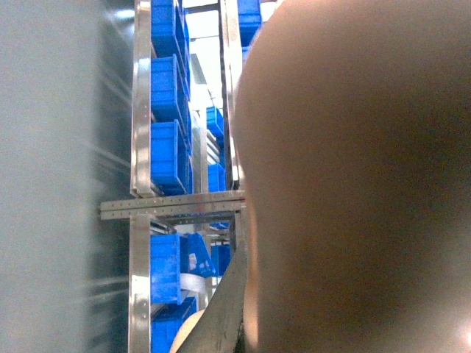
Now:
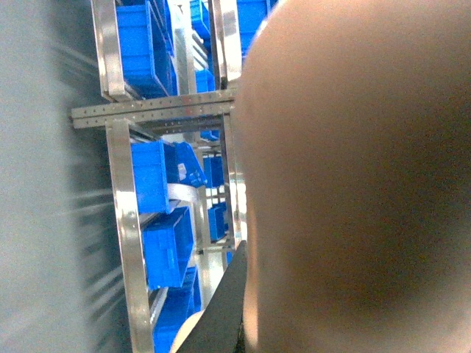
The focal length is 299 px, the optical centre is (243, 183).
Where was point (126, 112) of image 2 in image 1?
[148, 207]
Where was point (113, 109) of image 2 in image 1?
[138, 203]
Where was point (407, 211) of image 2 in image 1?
on the gripper
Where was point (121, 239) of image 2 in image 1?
[130, 328]
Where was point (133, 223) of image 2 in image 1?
[144, 313]
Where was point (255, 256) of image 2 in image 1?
on the gripper
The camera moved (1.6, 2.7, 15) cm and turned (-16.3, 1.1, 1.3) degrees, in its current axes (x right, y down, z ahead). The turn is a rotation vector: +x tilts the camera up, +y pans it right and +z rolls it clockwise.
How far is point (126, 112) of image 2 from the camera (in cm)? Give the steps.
Match in image 1: (148, 207)
Lens distortion: small
With the camera's turn undone = (148, 207) rotated by (16.3, -1.1, -1.3) degrees = (140, 123)
Shift in x = 140 - 126 = 14 px
Pixels from centre = 140 - 243 = -103 px
Depth = (focal length * move right - pixels from centre * move ahead) / shift = (299 * 1.6 - (-103) * 15) / 14 = (478.4 - (-1545)) / 14 = 2023.4 / 14 = 144.5 cm
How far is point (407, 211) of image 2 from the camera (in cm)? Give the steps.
Match in image 1: it moves with the camera, so can't triangulate
Estimated depth ~ 4.5 cm
